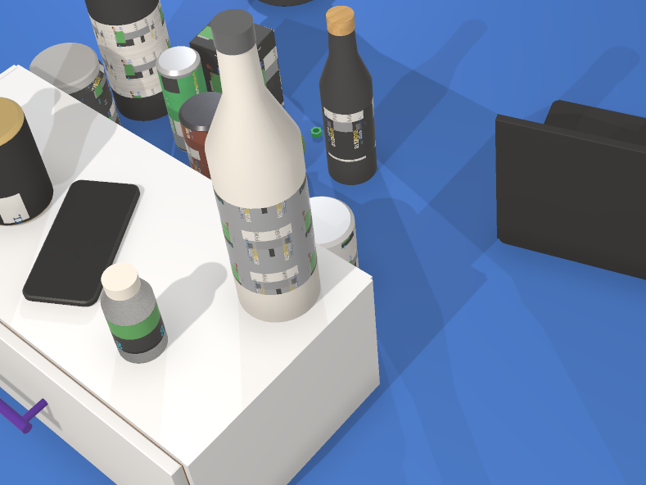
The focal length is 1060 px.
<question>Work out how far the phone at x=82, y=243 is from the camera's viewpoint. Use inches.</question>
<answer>39.7 inches</answer>
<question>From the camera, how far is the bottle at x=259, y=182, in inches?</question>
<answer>31.7 inches</answer>
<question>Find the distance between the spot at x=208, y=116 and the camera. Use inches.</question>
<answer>47.1 inches</answer>
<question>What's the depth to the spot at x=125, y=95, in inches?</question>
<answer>53.3 inches</answer>
